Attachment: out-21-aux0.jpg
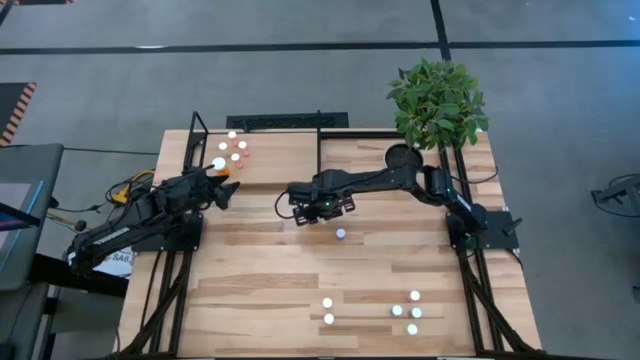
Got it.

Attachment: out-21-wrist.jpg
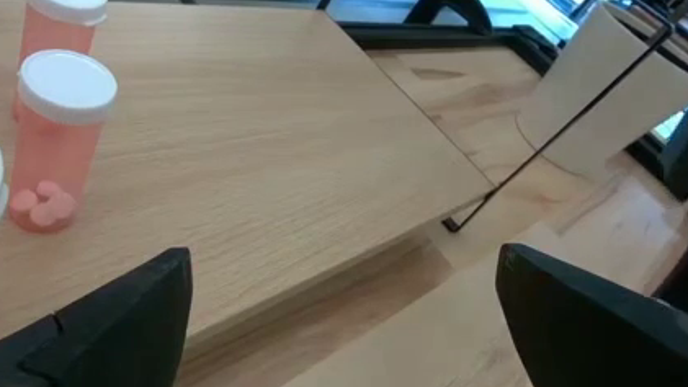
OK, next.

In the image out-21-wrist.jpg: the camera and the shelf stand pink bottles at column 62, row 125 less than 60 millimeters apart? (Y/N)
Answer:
N
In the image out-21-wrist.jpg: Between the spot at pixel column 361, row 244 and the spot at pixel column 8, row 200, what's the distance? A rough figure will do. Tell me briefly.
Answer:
Close to 154 millimeters.
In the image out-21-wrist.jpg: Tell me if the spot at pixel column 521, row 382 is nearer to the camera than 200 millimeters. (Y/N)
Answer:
N
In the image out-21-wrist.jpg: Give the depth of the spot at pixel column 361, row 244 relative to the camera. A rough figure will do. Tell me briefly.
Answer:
Depth: 261 millimeters.
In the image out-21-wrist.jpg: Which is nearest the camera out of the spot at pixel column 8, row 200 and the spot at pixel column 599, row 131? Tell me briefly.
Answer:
The spot at pixel column 8, row 200, I think.
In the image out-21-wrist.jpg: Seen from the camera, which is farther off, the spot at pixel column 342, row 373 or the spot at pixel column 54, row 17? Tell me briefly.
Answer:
The spot at pixel column 342, row 373 is farther.
